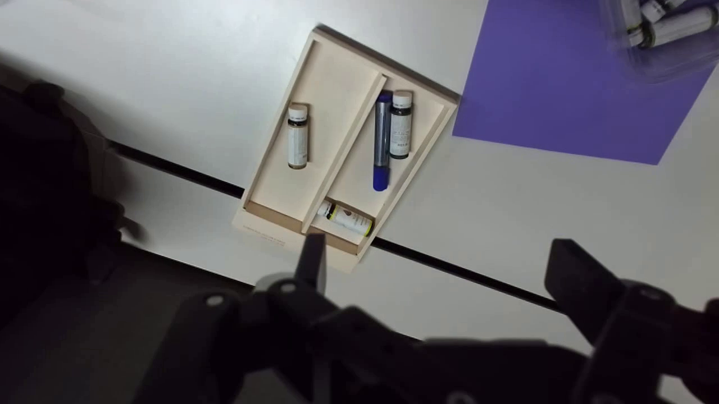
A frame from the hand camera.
Give the pixel coordinates of the marker.
Answer:
(x=382, y=137)
